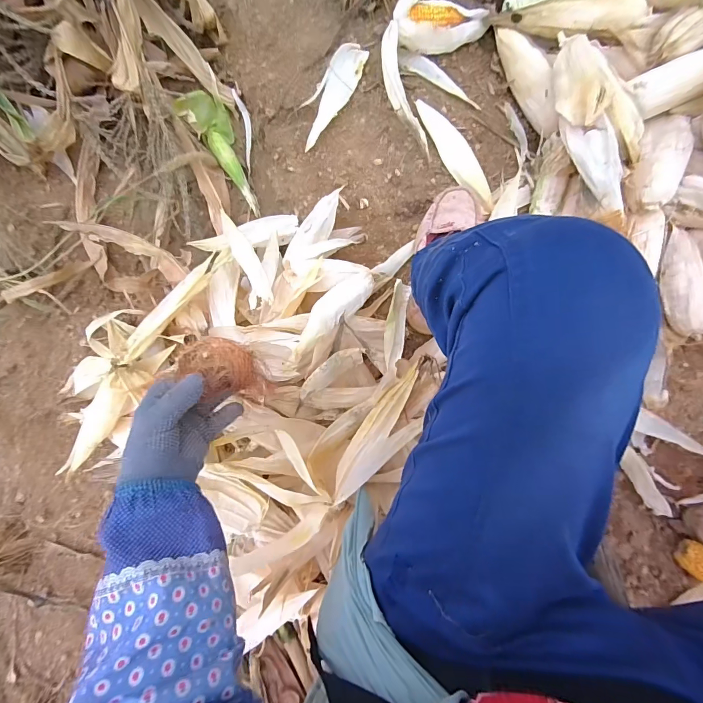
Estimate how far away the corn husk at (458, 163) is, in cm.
63.4
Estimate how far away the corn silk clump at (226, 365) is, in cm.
38.6
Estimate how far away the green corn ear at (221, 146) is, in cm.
77.1
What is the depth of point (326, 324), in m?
0.531
